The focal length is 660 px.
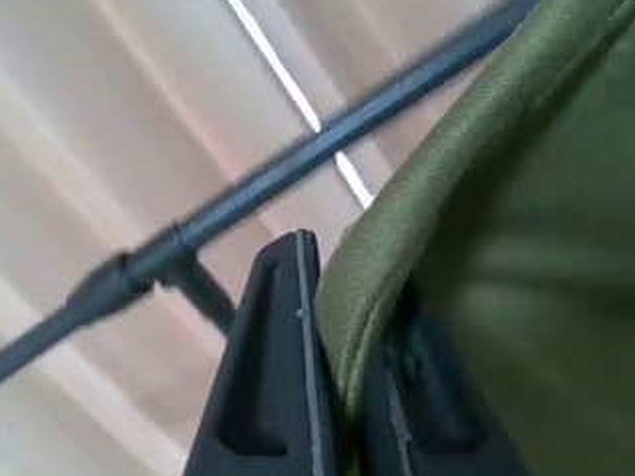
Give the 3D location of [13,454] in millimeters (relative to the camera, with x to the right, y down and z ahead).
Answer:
(-423, 300, 860)

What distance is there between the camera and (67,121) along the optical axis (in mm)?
660

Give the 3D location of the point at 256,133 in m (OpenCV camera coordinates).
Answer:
(-0.063, -0.107, 0.671)

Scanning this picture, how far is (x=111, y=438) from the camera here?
860 mm

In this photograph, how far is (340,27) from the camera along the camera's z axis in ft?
2.13

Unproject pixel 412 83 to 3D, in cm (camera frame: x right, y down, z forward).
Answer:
(4.4, -7.2, 31.2)

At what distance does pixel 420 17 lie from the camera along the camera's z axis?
650 millimetres

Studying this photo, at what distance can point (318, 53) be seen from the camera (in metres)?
0.64

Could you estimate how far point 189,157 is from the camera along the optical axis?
0.70 meters

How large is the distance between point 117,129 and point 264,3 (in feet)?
0.65

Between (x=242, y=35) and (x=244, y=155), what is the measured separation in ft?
0.42

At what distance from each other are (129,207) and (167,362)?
0.713 feet

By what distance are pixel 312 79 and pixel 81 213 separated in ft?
0.95

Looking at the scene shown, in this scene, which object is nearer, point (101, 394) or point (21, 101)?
point (21, 101)

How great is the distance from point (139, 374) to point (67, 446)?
173 mm

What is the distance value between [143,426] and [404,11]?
0.60 metres

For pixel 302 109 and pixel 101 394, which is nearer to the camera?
pixel 302 109

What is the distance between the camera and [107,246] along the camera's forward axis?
2.395ft

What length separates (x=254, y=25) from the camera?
0.62 metres

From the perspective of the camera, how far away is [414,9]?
64.6cm
